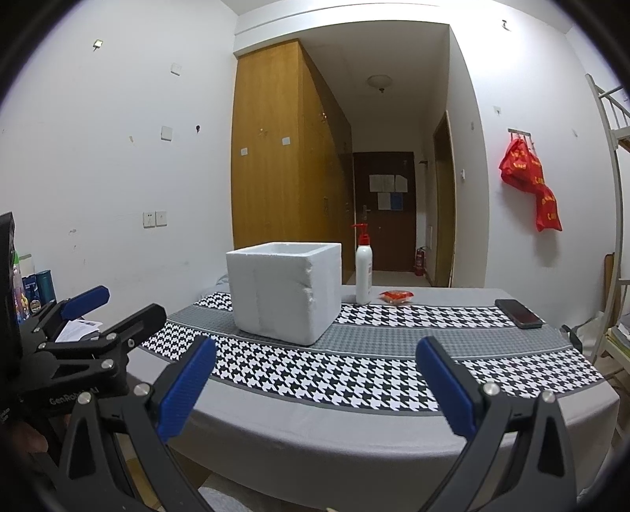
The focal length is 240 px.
- the black phone at pixel x=519, y=313 distance from lens: 410 mm.
- range to the surface at x=470, y=338: 378 mm.
- larger camera distance the surface at x=334, y=422 or the surface at x=342, y=256: The surface at x=342, y=256.
- depth of the surface at x=211, y=447: 235 mm.
